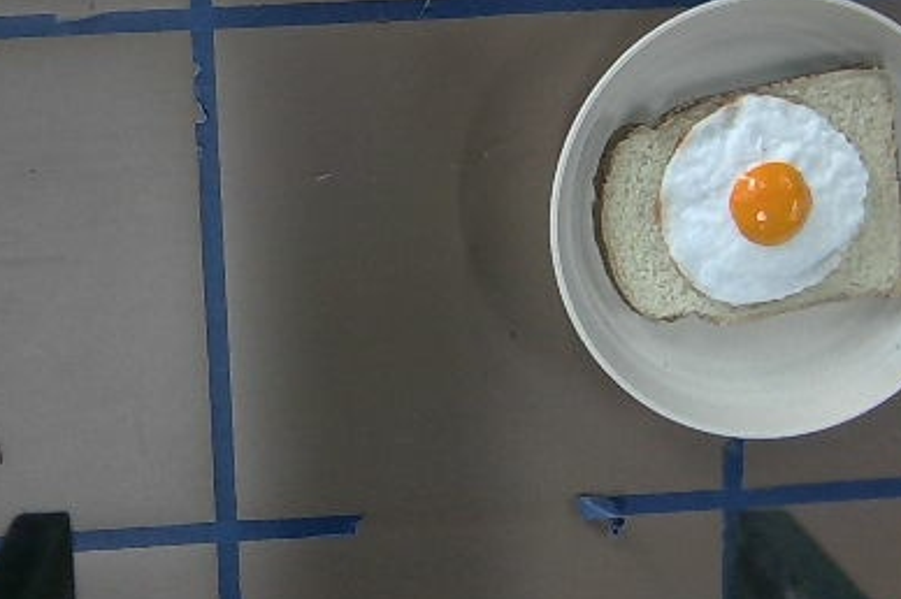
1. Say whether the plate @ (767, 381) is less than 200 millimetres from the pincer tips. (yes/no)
No
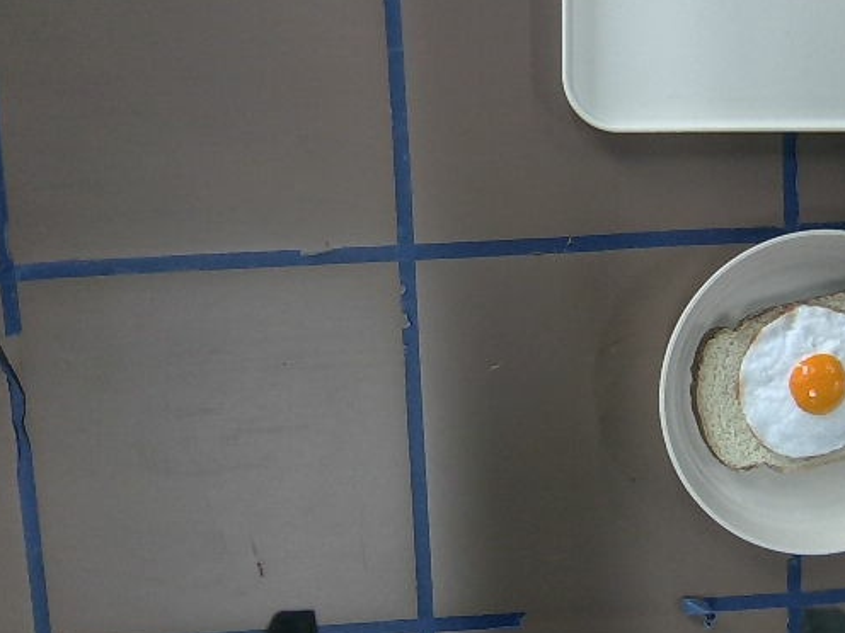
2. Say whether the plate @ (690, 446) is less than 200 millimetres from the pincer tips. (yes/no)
No
